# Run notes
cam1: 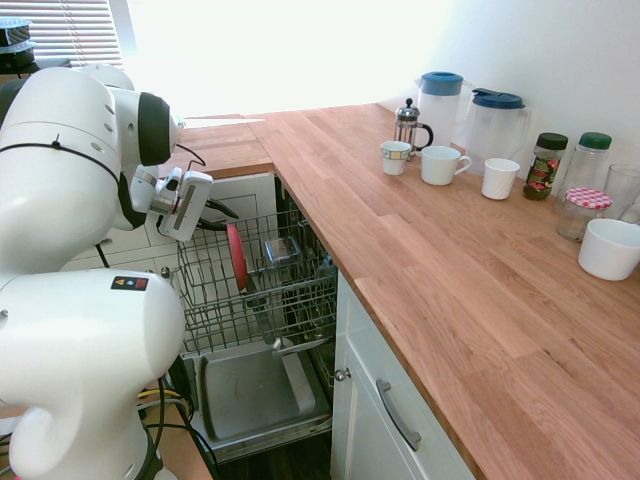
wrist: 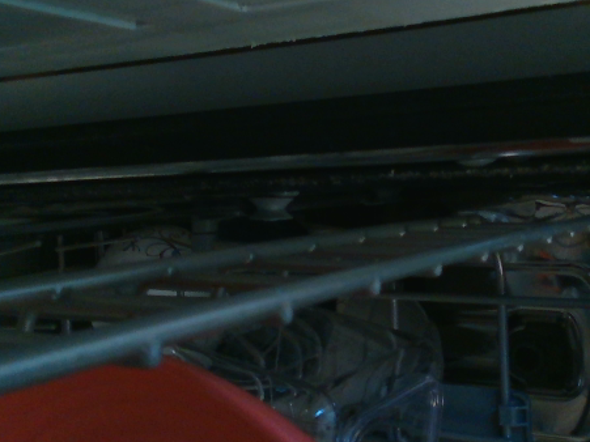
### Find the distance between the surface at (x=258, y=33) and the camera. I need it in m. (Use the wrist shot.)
0.313

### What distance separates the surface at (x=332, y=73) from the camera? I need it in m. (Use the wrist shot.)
0.348

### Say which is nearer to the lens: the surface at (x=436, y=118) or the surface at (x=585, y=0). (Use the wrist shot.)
surface at (x=585, y=0)

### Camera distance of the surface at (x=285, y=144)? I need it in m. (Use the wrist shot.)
0.376

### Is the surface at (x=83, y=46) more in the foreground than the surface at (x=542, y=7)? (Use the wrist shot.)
no

